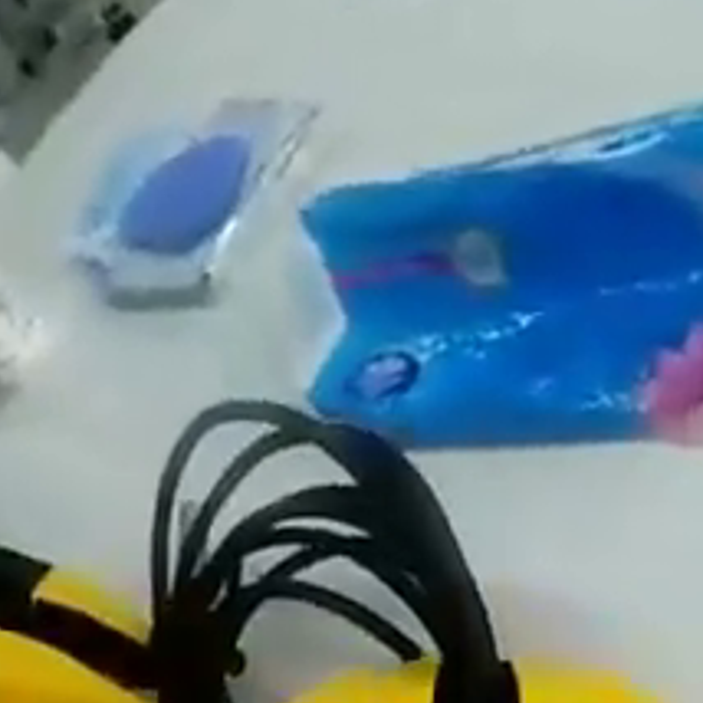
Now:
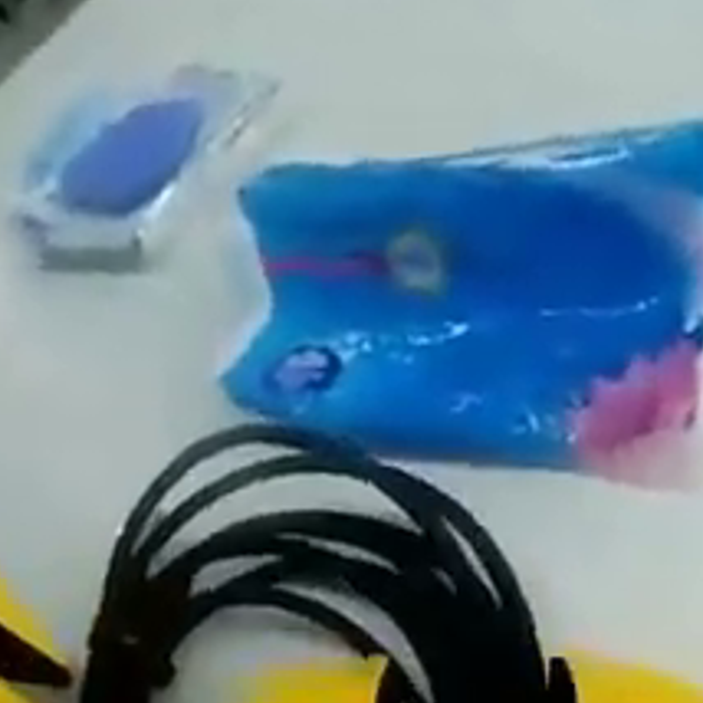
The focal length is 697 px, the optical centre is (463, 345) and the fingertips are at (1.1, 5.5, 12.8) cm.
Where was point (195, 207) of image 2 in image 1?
[258, 235]
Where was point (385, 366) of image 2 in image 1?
[461, 362]
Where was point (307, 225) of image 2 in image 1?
[372, 235]
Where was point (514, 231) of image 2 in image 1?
[563, 222]
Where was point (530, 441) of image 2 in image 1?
[604, 416]
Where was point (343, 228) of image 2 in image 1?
[408, 233]
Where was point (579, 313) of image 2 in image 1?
[635, 290]
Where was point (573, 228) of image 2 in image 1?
[618, 212]
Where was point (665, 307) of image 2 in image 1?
out of view
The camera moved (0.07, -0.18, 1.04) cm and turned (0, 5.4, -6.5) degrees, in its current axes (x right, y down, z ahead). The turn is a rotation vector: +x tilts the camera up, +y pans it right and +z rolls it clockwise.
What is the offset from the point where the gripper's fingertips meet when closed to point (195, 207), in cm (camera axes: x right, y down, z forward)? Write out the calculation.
Match in image 1: (258, 235)
Lens distortion: too large to triangulate
Depth ≈ 28.0 cm
Right of the camera ≈ -11.5 cm
Down from the camera ≈ -5.9 cm
From the fingertips = (right, down, depth) - fingertips = (-11.5, -5.9, 28.0) - (1.1, 5.5, 12.8) = (-12.6, -11.4, 15.2) cm
Between the fingers? no
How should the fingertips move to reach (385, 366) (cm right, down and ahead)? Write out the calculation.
Match in image 1: (461, 362)
Lens distortion: small
With the camera's turn undone = (461, 362) rotated by (0, -5.4, 6.5) degrees = (393, 358)
Disparity in x = 393 - 385 = 8 px, too small to triangulate
Depth ≈ 17.9 cm
Right of the camera = (x - centre x) × depth / focal length = (385 - 463) × 17.9 / 697 = -2.0 cm
Down from the camera = (y - centre y) × depth / focal length = (366 - 345) × 17.9 / 697 = 0.5 cm
From the fingertips = (right, down, depth) - fingertips = (-2.0, 0.5, 17.9) - (1.1, 5.5, 12.8) = (-3.1, -5.0, 5.1) cm
Between the fingers? no
